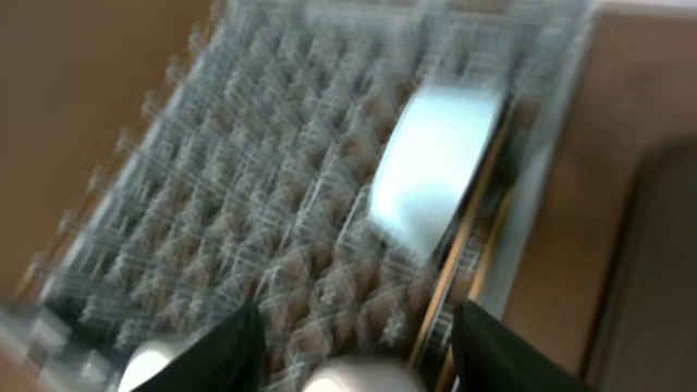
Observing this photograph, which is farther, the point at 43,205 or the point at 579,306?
the point at 43,205

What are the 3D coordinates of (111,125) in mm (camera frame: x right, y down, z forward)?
(-350, -104, 512)

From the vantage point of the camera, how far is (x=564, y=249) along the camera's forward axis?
1.032 feet

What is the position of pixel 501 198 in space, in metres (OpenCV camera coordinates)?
(0.144, 0.002, 0.338)

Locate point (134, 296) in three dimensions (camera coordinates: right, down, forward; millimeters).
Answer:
(-250, 115, 404)

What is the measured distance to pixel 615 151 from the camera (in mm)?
335

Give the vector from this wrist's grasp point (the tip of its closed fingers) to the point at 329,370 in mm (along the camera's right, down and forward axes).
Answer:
(-18, 122, 220)

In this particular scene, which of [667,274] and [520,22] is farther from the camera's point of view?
[520,22]

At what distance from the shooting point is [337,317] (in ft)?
1.126

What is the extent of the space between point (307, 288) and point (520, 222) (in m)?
0.211

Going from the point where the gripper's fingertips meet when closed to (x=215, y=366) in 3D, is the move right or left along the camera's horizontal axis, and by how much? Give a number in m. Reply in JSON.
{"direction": "left", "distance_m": 0.024}

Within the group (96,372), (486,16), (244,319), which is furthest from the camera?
(486,16)

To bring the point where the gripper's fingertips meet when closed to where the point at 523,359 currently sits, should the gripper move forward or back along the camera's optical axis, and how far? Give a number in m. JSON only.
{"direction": "back", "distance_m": 0.035}

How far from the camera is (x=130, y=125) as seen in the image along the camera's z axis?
1.761 feet

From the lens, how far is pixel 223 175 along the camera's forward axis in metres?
0.441

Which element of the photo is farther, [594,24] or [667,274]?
[594,24]

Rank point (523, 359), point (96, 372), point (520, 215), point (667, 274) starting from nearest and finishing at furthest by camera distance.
point (523, 359), point (520, 215), point (667, 274), point (96, 372)

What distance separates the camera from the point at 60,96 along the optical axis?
0.447 m

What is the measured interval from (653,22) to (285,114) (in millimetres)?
423

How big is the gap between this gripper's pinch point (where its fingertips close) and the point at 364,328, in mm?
255

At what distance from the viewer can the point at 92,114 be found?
1.591 ft

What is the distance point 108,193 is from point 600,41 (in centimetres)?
63.1

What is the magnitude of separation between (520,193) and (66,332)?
0.454 meters

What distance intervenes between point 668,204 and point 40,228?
28.34 inches

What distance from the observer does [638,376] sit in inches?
10.40

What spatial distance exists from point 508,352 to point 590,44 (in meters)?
0.448

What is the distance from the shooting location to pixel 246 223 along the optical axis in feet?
1.327
